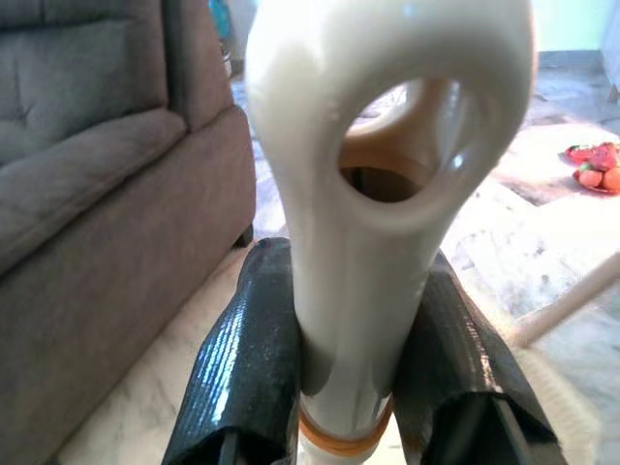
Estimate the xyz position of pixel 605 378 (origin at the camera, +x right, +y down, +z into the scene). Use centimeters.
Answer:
(62.0, 31.0, 83.5)

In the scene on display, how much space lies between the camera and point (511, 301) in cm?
101.8

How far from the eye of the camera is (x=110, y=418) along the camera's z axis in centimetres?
91.2

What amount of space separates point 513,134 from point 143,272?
0.906m

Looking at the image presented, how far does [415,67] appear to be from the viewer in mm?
55

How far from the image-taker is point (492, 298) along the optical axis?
1035 millimetres

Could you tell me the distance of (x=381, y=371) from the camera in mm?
70

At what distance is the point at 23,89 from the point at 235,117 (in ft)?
1.633

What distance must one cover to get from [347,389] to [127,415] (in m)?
1.029

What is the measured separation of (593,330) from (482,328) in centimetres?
108.6

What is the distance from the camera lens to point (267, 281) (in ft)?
0.237

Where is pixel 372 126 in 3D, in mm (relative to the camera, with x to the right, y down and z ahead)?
(10, -18, 67)

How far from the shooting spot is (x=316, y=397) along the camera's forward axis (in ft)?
0.255

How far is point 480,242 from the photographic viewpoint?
1212 mm

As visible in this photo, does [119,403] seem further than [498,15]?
Yes

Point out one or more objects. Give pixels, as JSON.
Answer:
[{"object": "cream-handled broom", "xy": [377, 184]}]

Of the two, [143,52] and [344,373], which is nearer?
[344,373]

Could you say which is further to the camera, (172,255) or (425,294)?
(172,255)
